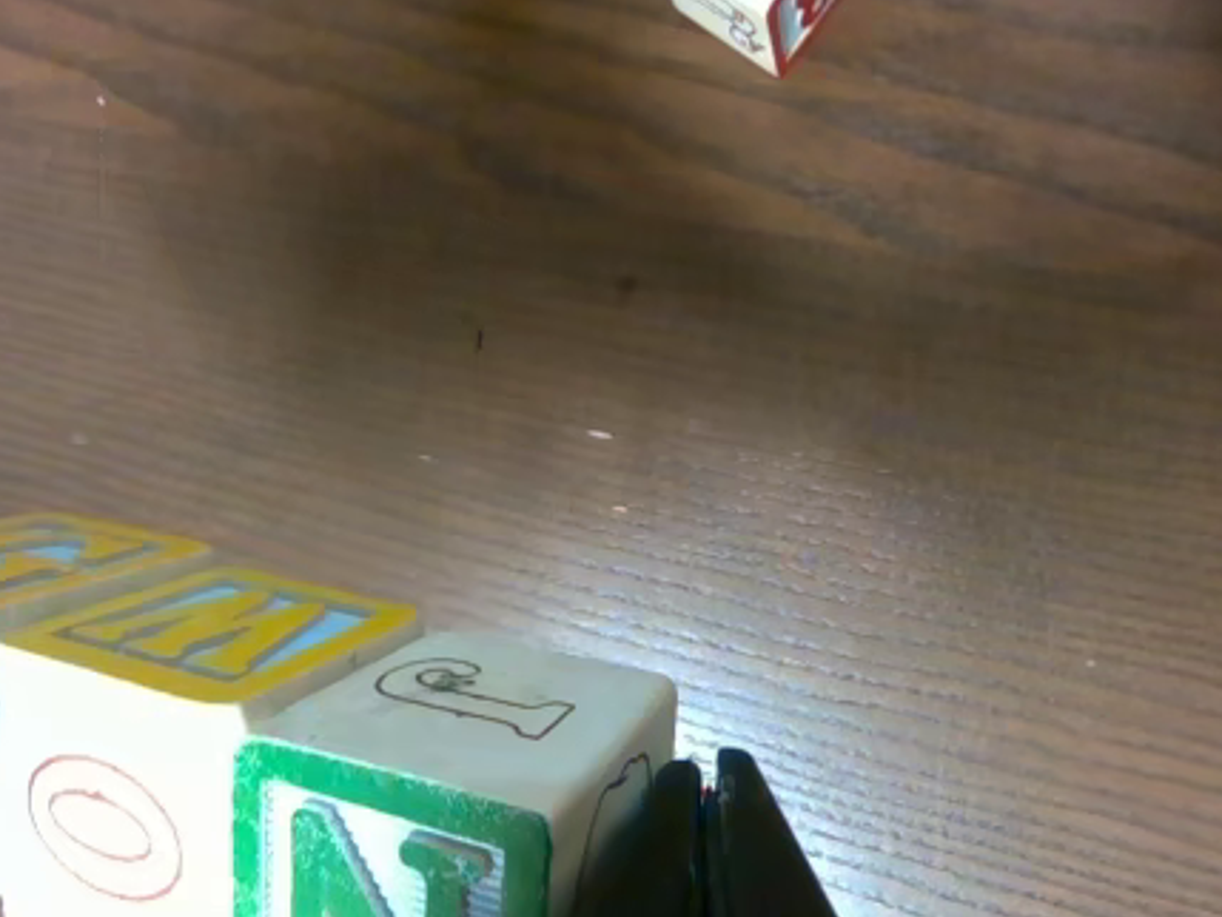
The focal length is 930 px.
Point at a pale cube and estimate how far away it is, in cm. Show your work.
Location: (440, 790)
Opposite edges: (235, 823), (628, 823)
Span in the image = 628 - 235 = 393 px
Physical span ≈ 3.2 cm
Depth = focal length * physical span / span in the image = 930 * 3.2 / 393 = 7.6 cm
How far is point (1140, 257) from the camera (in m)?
0.19
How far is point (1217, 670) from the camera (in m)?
0.19
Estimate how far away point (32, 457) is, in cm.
24.6
